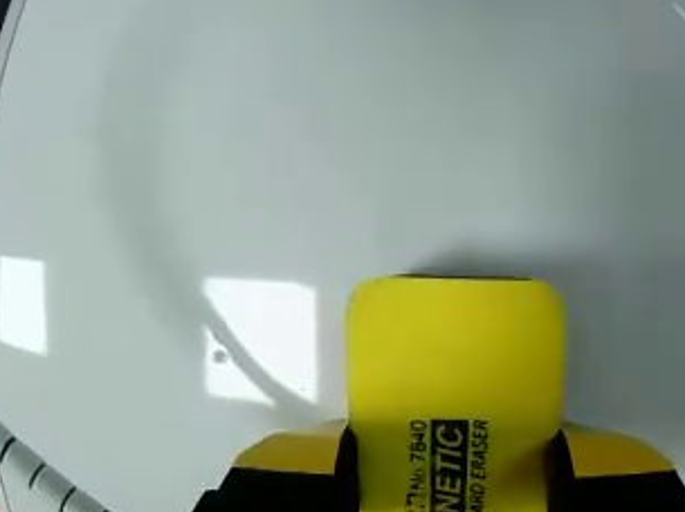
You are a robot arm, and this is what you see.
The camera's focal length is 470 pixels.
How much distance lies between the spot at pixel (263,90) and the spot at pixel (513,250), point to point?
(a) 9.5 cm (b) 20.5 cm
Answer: (a)
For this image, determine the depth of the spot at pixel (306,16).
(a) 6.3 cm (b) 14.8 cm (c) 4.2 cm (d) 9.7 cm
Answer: (b)
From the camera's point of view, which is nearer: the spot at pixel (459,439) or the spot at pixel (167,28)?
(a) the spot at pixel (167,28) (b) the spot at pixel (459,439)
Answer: (b)
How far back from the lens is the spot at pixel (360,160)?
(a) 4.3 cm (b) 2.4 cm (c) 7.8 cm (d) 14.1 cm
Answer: (d)
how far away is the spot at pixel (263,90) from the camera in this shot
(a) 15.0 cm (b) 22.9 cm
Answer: (a)
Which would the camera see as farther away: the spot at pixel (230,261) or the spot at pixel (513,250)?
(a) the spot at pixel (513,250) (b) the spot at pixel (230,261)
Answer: (b)
